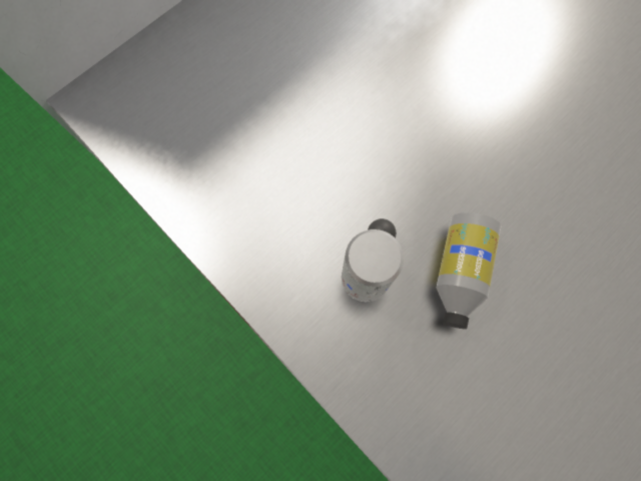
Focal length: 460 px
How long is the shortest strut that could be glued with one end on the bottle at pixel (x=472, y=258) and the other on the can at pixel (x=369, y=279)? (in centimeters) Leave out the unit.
5.8

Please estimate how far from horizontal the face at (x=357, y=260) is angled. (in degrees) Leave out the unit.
0

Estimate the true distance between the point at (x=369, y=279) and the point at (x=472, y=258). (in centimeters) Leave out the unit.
15.1

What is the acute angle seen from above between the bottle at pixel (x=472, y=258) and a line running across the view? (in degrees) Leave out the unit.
74

